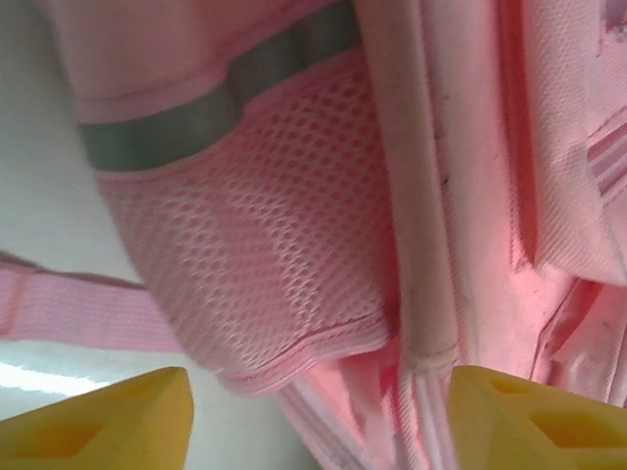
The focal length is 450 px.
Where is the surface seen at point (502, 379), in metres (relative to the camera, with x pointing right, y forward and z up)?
(0.035, 0.083, -0.027)

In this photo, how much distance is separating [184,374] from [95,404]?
0.019m

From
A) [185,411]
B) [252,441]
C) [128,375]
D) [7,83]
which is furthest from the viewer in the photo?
[252,441]

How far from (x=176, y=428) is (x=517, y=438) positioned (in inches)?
2.39

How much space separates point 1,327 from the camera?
14.7 cm

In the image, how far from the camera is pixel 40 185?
0.141 m

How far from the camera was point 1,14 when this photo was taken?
0.402 ft

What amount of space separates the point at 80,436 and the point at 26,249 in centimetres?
9.5

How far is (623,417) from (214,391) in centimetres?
18.0

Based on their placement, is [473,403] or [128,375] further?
[128,375]

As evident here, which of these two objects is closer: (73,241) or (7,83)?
(7,83)

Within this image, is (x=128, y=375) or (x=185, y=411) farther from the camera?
(x=128, y=375)

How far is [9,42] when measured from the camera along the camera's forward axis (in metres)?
0.126

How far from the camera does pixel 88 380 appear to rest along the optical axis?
0.565 feet

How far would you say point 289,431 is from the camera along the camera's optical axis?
25.7 centimetres

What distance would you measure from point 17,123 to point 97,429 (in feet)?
0.341

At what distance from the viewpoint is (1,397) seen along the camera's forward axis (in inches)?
6.14

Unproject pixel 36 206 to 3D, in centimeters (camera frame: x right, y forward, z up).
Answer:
(-8.9, 14.2, 0.9)

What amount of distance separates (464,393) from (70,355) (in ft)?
0.471

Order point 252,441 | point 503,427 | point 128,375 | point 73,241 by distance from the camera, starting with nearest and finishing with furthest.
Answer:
point 503,427, point 73,241, point 128,375, point 252,441

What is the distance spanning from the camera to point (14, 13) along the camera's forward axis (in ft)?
0.406

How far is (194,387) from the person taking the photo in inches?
8.12

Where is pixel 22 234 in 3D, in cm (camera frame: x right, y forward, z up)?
(-9.4, 14.3, 0.0)
